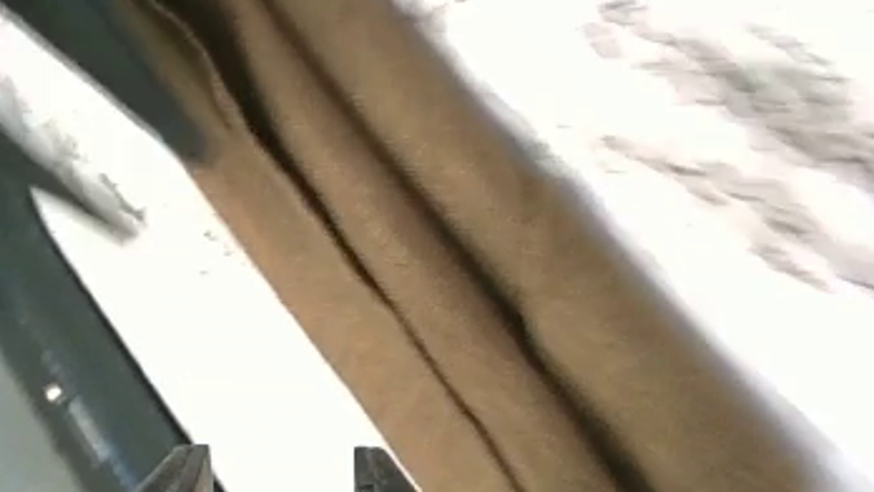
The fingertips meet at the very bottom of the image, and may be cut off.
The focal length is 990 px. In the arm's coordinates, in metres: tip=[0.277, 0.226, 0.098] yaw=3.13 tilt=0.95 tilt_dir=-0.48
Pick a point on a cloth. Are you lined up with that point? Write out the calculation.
Cloth: at (568, 422)
Going straight down, the gripper lands at: (557, 336)
Error right in the image ≈ 0.007 m
Error up in the image ≈ -0.014 m
Image right, in the arm's axes = (cos(yaw), sin(yaw)) = (cos(3.13), sin(3.13)) = (-1.000, 0.012)
Image up, in the arm's axes = (-sin(yaw), cos(yaw)) = (-0.012, -1.000)
Move = error right × image right + error up × image up = 0.007 × (-1.000, 0.012) + (-0.014) × (-0.012, -1.000) = (-0.007, 0.014) m
New position = tip + move = (0.277, 0.226) + (-0.007, 0.014) = (0.270, 0.240) m
Length of the move = √((-0.007)² + 0.014²) = 0.016 m
Lined up (within 0.02 m)? 0.016 < 0.02, so yes
